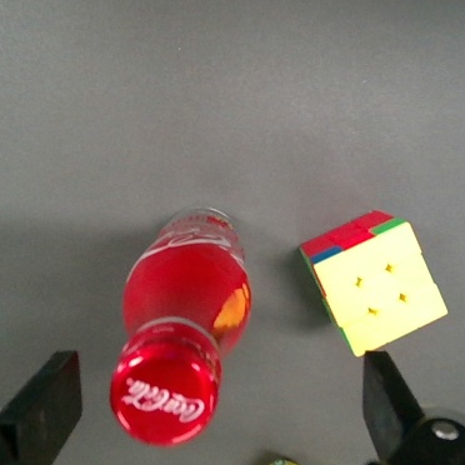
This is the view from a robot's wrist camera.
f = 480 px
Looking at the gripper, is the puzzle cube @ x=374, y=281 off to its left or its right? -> right
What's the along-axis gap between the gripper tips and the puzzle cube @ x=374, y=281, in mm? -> about 99 mm
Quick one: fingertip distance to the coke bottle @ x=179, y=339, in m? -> about 0.030 m
